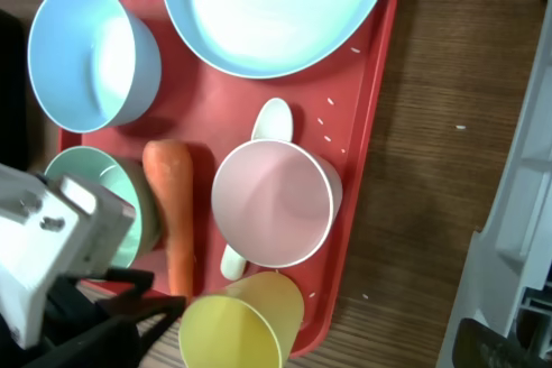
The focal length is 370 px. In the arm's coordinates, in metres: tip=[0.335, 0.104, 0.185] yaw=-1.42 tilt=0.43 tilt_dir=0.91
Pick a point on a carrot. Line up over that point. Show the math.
Carrot: at (165, 158)
Going straight down, the gripper lands at: (371, 218)
Gap right in the picture ≈ -0.157 m
Gap up in the picture ≈ 0.044 m
Picture right, in the arm's axes = (cos(yaw), sin(yaw)) = (cos(-1.42), sin(-1.42)) = (0.150, -0.989)
Picture up, in the arm's axes = (-sin(yaw), cos(yaw)) = (0.989, 0.150)
Move = gap right × picture right + gap up × picture up = -0.157 × (0.150, -0.989) + 0.044 × (0.989, 0.150) = (0.020, 0.162) m
New position = tip + move = (0.335, 0.104) + (0.020, 0.162) = (0.355, 0.266) m
Length of the move = √(0.020² + 0.162²) = 0.163 m
Lined up to begin with (within 0.02 m)? 0.163 ≥ 0.02, so no
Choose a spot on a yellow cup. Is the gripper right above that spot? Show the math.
Yellow cup: at (240, 321)
Going straight down, the gripper lands at: (371, 218)
Gap right in the picture ≈ -0.102 m
Gap up in the picture ≈ -0.090 m
Picture right, in the arm's axes = (cos(yaw), sin(yaw)) = (cos(-1.42), sin(-1.42)) = (0.150, -0.989)
Picture up, in the arm's axes = (-sin(yaw), cos(yaw)) = (0.989, 0.150)
Move = gap right × picture right + gap up × picture up = -0.102 × (0.150, -0.989) + (-0.090) × (0.989, 0.150) = (-0.104, 0.087) m
New position = tip + move = (0.335, 0.104) + (-0.104, 0.087) = (0.231, 0.191) m
Length of the move = √((-0.104)² + 0.087²) = 0.136 m
Lined up (within 0.02 m)? 0.136 ≥ 0.02, so no
